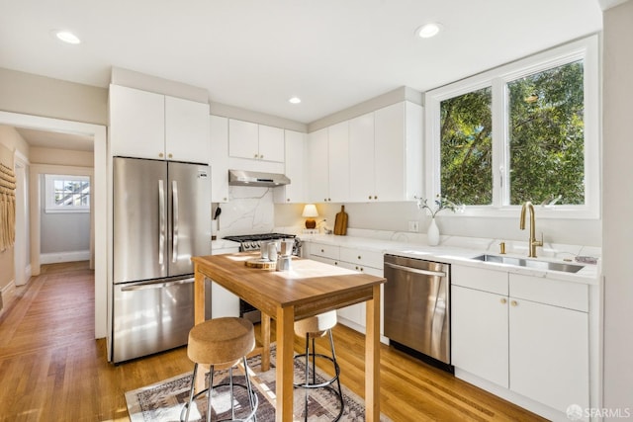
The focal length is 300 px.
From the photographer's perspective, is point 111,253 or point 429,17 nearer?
point 429,17

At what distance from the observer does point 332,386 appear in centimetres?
222

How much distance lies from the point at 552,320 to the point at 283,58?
8.63 feet

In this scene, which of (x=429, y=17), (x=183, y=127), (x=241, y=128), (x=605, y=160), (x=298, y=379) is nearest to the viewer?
(x=605, y=160)

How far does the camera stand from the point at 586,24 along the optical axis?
6.62ft

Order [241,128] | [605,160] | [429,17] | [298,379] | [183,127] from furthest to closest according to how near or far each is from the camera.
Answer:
[241,128] → [183,127] → [298,379] → [429,17] → [605,160]

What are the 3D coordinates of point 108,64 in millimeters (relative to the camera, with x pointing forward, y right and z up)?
(2555, -1751, 1231)

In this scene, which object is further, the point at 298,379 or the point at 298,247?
the point at 298,247

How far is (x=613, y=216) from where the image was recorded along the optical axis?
1471 millimetres

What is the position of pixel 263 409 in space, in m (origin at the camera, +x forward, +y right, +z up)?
(2.00, -0.35, -1.31)

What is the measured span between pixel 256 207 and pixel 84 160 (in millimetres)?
4519

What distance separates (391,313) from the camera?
275 centimetres

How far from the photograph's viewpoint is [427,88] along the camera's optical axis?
311 centimetres

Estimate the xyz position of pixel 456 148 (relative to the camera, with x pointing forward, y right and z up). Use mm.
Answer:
(3062, 1411, 628)

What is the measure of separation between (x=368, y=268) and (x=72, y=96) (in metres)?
3.28

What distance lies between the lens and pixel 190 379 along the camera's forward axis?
234 centimetres

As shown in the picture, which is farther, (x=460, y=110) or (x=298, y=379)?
(x=460, y=110)

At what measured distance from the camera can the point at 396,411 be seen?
6.42ft

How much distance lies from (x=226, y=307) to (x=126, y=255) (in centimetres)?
114

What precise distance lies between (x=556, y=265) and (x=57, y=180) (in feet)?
31.0

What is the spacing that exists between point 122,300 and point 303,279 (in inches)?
76.0

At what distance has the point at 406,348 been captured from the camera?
8.79 feet

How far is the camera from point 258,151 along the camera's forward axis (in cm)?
381
